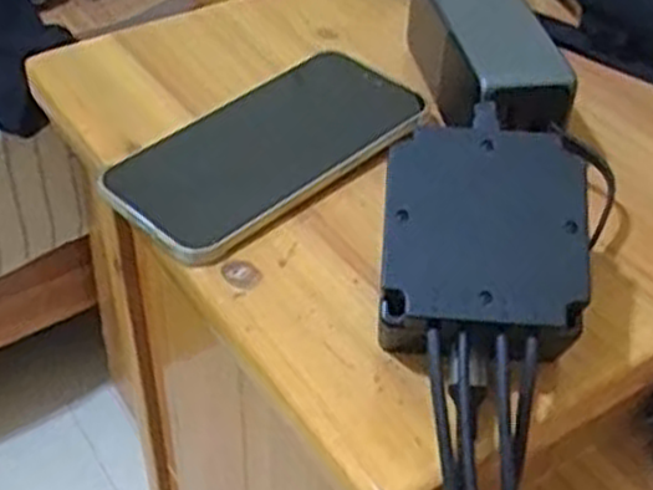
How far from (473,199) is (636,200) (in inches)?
5.67

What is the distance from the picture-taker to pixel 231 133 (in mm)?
462

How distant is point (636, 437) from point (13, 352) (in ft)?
3.12

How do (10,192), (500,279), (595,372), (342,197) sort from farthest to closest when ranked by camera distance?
1. (10,192)
2. (342,197)
3. (595,372)
4. (500,279)

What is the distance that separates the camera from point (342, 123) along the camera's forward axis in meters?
0.47

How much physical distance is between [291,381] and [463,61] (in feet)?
0.61

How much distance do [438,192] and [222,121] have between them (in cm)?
16.3

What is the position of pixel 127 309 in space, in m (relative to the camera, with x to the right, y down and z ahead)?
(-0.140, 0.045, 0.649)

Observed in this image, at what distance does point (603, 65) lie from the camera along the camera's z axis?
54.1 cm

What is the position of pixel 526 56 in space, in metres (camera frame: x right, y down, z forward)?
(0.095, -0.090, 0.440)

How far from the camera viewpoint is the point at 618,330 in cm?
38.1

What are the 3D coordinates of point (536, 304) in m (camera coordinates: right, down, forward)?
(0.075, 0.021, 0.330)

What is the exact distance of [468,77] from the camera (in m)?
0.44

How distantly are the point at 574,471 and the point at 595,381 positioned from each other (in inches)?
3.78

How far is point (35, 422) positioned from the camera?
1.27 metres

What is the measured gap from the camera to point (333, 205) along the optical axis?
44.0 cm

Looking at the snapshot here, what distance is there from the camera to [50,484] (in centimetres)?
119.1

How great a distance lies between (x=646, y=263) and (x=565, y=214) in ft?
0.31

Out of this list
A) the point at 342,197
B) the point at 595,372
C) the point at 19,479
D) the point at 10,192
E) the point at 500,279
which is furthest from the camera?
the point at 19,479

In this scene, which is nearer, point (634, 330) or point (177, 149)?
point (634, 330)

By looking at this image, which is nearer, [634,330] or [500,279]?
[500,279]

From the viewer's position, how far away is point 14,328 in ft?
3.93

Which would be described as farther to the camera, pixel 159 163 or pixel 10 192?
pixel 10 192
